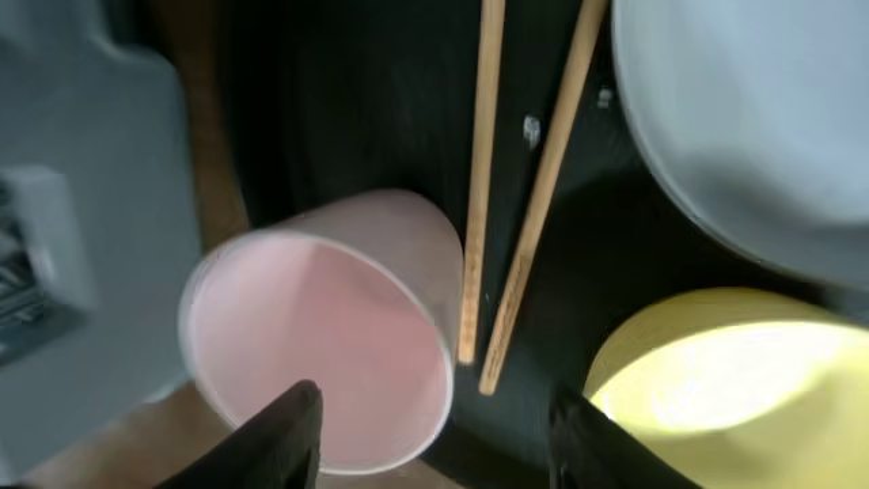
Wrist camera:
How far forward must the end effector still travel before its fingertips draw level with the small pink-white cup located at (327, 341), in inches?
2.1 inches

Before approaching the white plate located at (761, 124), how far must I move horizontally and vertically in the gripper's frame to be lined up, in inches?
4.3 inches to the right, 1.8 inches up

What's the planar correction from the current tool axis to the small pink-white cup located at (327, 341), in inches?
1.4 inches to the left, 0.9 inches down

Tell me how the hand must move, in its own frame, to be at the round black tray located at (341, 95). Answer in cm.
3.6 centimeters to the left, 5.2 centimeters up, 11.1 centimeters forward

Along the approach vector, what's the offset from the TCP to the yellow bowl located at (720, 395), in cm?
6.9 centimeters

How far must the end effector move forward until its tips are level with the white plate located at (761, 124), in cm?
7.7 centimeters

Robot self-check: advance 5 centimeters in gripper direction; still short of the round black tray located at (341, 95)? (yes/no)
yes

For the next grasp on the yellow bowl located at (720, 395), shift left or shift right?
right

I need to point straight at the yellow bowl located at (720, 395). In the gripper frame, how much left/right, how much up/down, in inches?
4.7 inches to the right, 2.5 inches down

